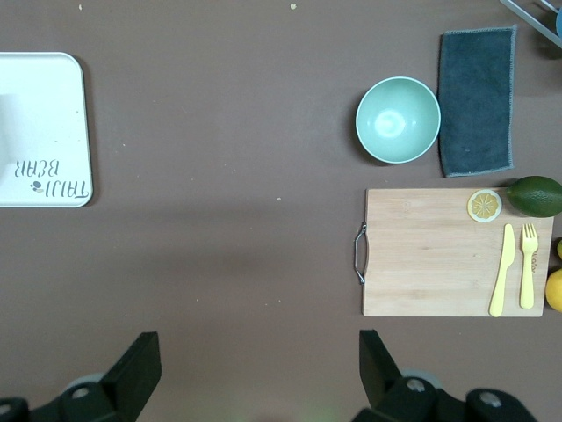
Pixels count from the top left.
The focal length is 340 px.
- Ignore everything else; how wide is the round mint-green bowl? Roughly is fine.
- roughly 0.13 meters
- Now find how far the cutting board at column 432, row 264 is from the dark grey cloth at column 475, row 94. Roughly is fine.
- roughly 0.30 meters
